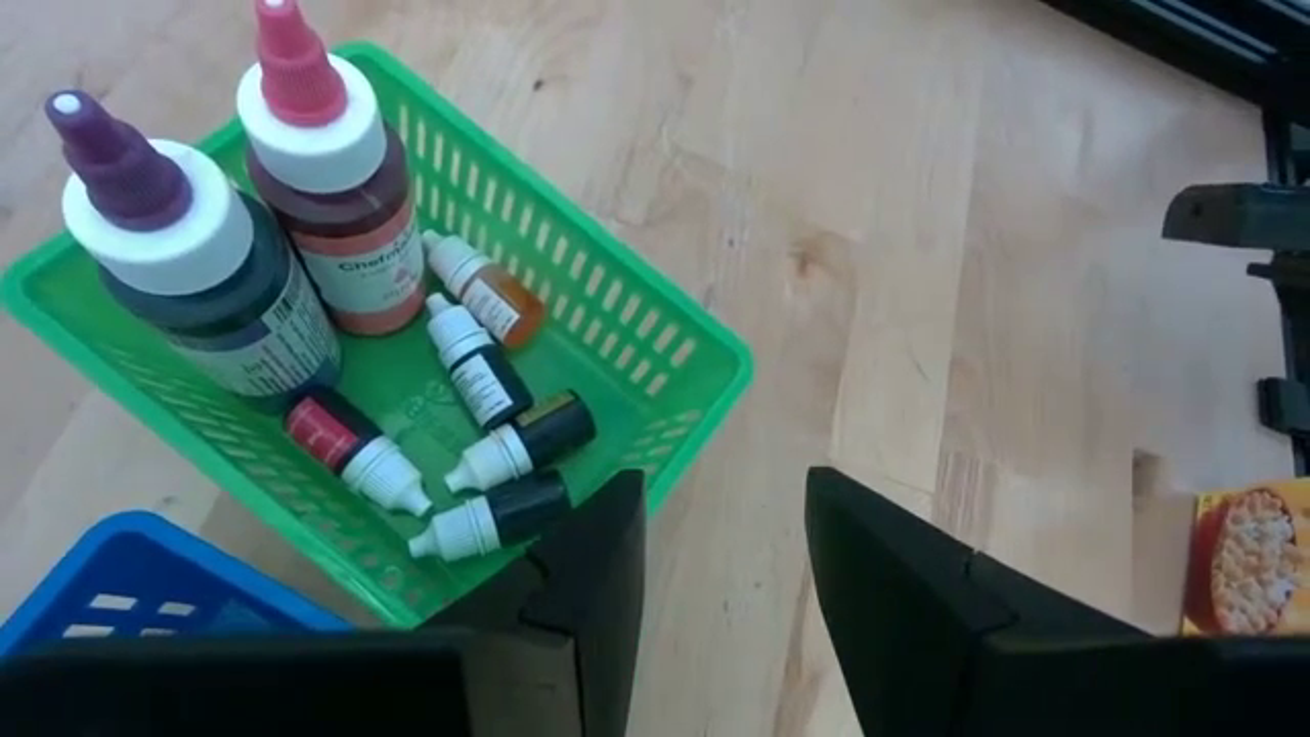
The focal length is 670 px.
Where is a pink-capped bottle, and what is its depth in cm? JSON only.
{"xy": [328, 175], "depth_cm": 13.9}
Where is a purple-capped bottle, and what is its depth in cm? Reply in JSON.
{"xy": [177, 244], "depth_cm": 12.1}
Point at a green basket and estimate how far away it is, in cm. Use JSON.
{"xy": [613, 308], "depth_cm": 20.5}
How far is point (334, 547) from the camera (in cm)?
15.1
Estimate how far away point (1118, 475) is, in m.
0.281
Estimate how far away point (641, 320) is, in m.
0.201
